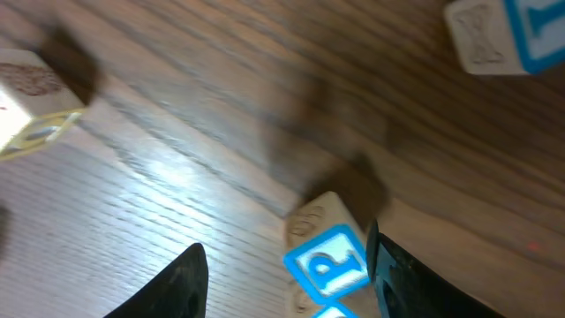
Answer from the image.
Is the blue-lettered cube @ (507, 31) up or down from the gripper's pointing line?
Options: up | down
up
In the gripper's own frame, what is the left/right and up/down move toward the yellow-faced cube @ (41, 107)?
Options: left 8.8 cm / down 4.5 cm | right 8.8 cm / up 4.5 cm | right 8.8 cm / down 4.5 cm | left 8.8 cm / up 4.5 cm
left 8.8 cm / up 4.5 cm
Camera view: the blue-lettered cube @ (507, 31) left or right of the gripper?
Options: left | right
right
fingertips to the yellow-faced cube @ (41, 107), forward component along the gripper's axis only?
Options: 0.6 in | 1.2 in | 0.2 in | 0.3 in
1.2 in
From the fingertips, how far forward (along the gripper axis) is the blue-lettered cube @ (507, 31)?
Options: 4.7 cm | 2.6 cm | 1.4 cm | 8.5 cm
2.6 cm
